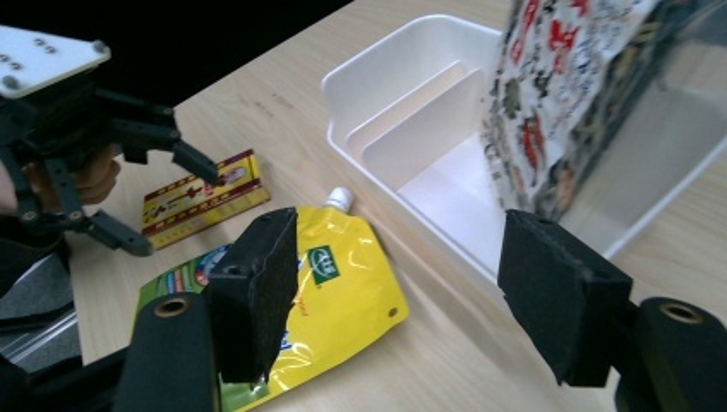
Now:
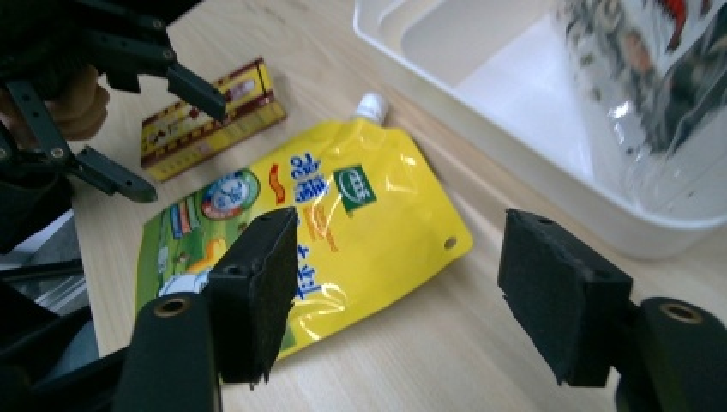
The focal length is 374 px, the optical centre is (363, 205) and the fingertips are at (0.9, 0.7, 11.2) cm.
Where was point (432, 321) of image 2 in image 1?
[379, 375]
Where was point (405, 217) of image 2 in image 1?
[361, 289]
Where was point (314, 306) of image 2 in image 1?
[286, 361]
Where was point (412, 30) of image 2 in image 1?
[370, 148]
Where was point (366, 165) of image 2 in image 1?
[333, 246]
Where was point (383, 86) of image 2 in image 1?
[350, 180]
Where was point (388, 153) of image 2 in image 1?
[350, 237]
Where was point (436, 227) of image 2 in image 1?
[383, 298]
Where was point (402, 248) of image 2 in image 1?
[357, 315]
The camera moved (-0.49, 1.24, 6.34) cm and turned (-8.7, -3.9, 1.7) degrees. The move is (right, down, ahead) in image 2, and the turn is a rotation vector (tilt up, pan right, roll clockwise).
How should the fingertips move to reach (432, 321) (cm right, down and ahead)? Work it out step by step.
In image 1: (379, 375)
Lens distortion: small
Corrected for the turn = (379, 375) rotated by (8.7, 3.9, -1.7) degrees = (407, 310)
Disparity in x = 407 - 432 = -25 px
Pixels from centre = 407 - 363 = 44 px
Depth = (focal length * move right - pixels from centre * move ahead) / disparity = (374 * (-0.49) - 44 * 6.34) / (-25) = (-183.26 - 278.96) / (-25) = -462.22 / (-25) = 18.5 cm
Right of the camera = (x - centre x) * depth / focal length = (432 - 363) * 18.5 / 374 = 3.4 cm
Down from the camera = (y - centre y) * depth / focal length = (321 - 205) * 18.5 / 374 = 5.7 cm
From the fingertips = (right, down, depth) - fingertips = (3.4, 5.7, 18.5) - (0.9, 0.7, 11.2) = (2.5, 5.0, 7.3) cm
Would the fingertips close on that exact spot? no
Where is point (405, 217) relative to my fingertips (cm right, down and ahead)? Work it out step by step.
In image 1: (361, 289)
Lens distortion: small
Corrected for the turn = (361, 289) rotated by (8.7, 3.9, -1.7) degrees = (388, 231)
Disparity in x = 388 - 405 = -17 px
Pixels from centre = 388 - 363 = 25 px
Depth = (focal length * move right - pixels from centre * move ahead) / disparity = (374 * (-0.49) - 25 * 6.34) / (-17) = (-183.26 - 158.5) / (-17) = -341.76 / (-17) = 20.1 cm
Right of the camera = (x - centre x) * depth / focal length = (405 - 363) * 20.1 / 374 = 2.3 cm
Down from the camera = (y - centre y) * depth / focal length = (217 - 205) * 20.1 / 374 = 0.6 cm
From the fingertips = (right, down, depth) - fingertips = (2.3, 0.6, 20.1) - (0.9, 0.7, 11.2) = (1.4, -0.1, 8.9) cm
Would the fingertips close on that exact spot? no
